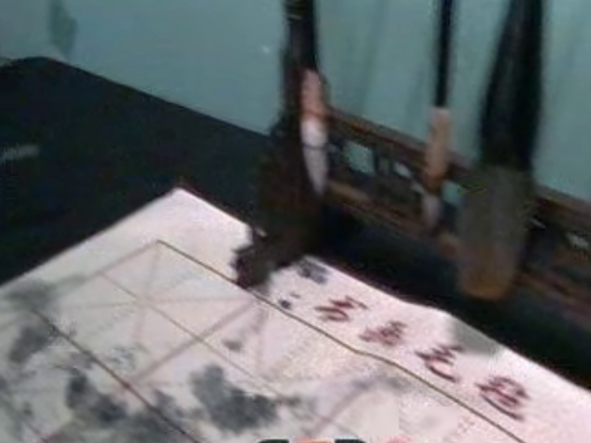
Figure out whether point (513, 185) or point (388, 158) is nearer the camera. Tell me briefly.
Checking point (388, 158) against point (513, 185), the one with less depth is point (513, 185).
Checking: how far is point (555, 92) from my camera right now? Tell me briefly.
Looking through the camera, point (555, 92) is about 426 mm away.
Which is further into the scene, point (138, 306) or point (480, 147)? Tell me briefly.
Ranking point (138, 306) and point (480, 147) by depth, the farther comes out as point (138, 306).
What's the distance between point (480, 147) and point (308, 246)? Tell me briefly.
The distance of point (480, 147) from point (308, 246) is about 182 mm.
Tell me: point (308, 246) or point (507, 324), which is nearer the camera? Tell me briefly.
Comparing point (308, 246) with point (507, 324), the nearer to the camera is point (507, 324).
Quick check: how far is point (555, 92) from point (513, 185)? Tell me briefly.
In the real scene, point (555, 92) and point (513, 185) are separated by 158 mm, point to point.
